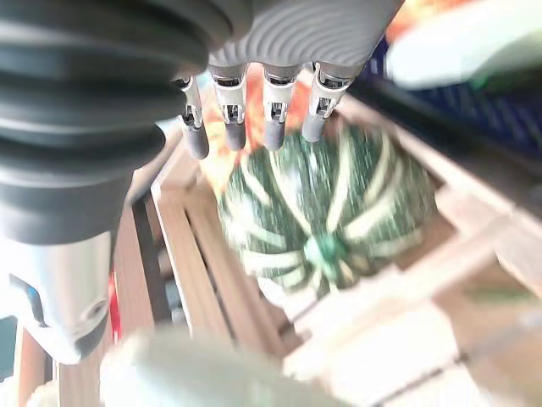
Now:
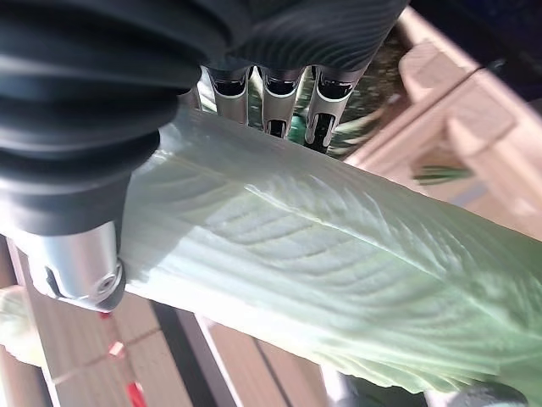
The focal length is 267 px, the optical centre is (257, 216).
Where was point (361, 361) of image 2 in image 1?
out of view
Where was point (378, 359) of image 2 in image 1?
out of view
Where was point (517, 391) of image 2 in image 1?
out of view
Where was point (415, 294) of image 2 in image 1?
out of view
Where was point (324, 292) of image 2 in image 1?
out of view
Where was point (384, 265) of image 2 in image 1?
out of view
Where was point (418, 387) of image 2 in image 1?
out of view
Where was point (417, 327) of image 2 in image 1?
out of view
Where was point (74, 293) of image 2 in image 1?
on the gripper
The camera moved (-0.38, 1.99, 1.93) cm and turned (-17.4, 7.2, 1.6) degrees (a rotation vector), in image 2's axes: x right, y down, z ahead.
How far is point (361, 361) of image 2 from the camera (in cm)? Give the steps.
Match in image 1: out of view, so can't triangulate
Depth by eye ≈ 12.3 cm
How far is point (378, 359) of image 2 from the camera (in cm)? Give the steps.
Match in image 1: out of view, so can't triangulate
Depth by eye ≈ 12.0 cm
